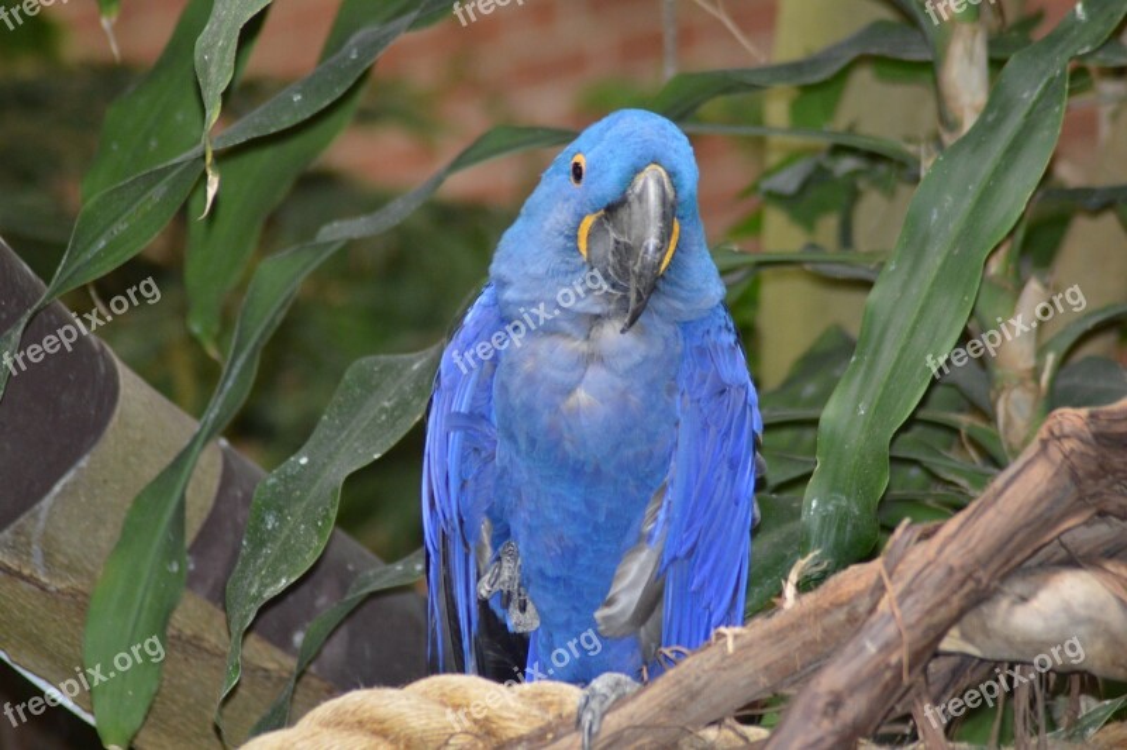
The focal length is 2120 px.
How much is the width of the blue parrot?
0.24 meters
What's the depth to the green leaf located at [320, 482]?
1.42 meters
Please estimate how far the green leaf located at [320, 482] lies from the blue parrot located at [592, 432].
0.20 meters
